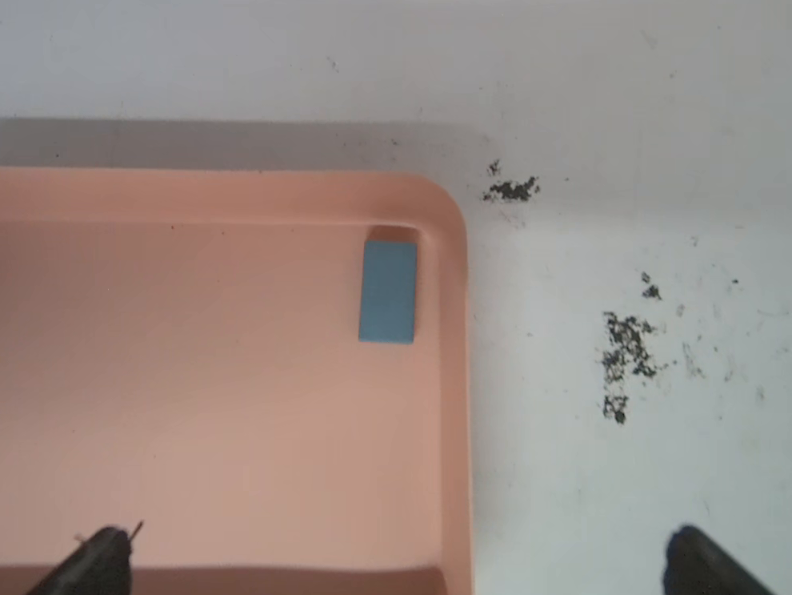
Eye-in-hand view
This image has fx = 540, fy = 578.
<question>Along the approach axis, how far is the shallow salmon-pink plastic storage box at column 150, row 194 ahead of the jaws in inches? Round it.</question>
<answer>7</answer>
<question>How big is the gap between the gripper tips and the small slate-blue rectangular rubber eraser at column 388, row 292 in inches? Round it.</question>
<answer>6</answer>
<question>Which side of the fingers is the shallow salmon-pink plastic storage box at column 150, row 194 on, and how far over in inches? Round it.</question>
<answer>left 5</answer>
